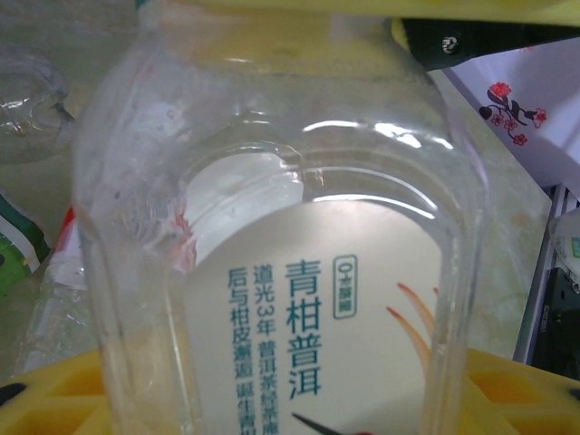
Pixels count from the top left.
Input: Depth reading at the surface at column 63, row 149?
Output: 22.9 centimeters or so.
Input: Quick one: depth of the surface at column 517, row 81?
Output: Roughly 57.0 centimeters from the viewpoint.
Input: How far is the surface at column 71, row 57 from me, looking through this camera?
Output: The depth is 25.7 centimeters.
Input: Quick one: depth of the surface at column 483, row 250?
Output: 41.4 centimeters, roughly.
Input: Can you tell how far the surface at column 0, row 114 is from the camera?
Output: Its depth is about 19.8 centimeters.
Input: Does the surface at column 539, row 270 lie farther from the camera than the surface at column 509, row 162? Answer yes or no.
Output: no
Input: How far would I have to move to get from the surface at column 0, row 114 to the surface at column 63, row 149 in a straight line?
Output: About 3.7 centimeters, straight-line.
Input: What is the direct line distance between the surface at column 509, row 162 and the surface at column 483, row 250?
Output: They're about 21.3 centimeters apart.
